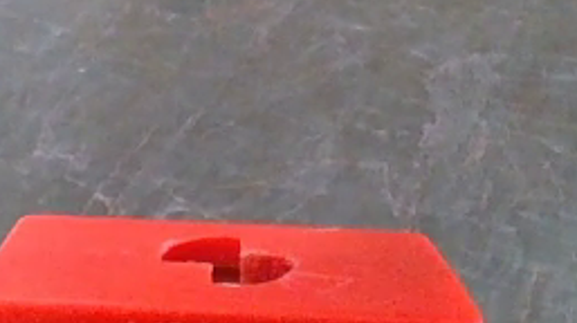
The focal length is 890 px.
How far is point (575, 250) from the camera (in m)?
0.325
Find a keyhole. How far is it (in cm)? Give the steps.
Position in the image: (230, 265)
Opposite edges: (165, 261), (290, 261)
Size in the image = 290 - 165 = 125 px
True size ≈ 1.1 cm
Distance = focal length × true size / size in the image = 890 × 1.1 / 125 = 7.8 cm
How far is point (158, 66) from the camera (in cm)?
44.5
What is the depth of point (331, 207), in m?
0.349
